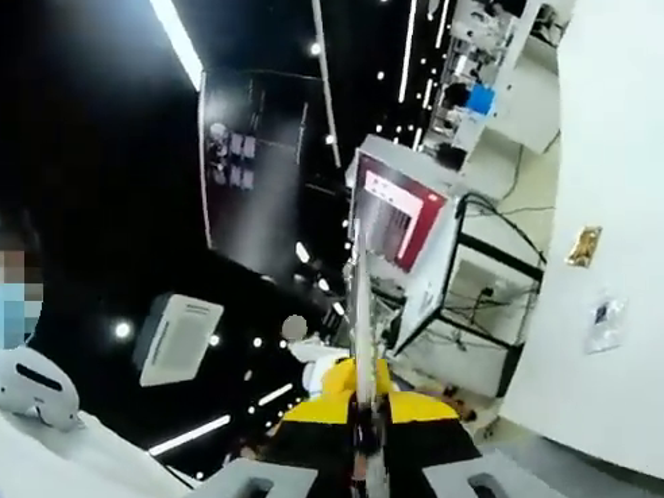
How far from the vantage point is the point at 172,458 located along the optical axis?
3.009 metres

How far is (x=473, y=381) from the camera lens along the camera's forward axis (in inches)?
59.59

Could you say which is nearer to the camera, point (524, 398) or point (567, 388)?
point (567, 388)

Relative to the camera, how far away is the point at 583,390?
17.9 centimetres

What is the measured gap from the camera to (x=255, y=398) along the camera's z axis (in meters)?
4.857

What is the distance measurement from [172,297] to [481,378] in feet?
7.910

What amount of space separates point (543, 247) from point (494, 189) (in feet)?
5.908

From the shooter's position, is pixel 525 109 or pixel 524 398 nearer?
pixel 524 398

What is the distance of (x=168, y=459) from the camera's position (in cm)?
291.8

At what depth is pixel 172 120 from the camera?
1.817 metres

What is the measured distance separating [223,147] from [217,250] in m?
0.387

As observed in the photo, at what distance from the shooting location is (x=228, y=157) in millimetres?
705

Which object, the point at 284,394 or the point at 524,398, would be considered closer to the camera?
the point at 524,398

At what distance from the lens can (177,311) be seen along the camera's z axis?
86.99 inches

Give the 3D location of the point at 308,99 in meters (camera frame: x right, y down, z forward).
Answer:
(-0.058, -0.317, 0.546)

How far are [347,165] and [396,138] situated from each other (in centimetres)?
125.6

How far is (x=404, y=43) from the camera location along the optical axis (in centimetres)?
431.3

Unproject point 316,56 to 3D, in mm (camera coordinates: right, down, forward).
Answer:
(-252, -2236, 2766)

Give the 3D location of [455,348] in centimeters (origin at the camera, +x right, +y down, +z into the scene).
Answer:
(76.5, 62.6, 159.3)

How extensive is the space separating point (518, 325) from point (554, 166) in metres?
1.601

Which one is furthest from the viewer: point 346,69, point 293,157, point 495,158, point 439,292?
point 346,69

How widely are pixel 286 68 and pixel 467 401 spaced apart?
357.5 centimetres

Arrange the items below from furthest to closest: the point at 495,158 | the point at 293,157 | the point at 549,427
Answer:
the point at 495,158 > the point at 293,157 > the point at 549,427
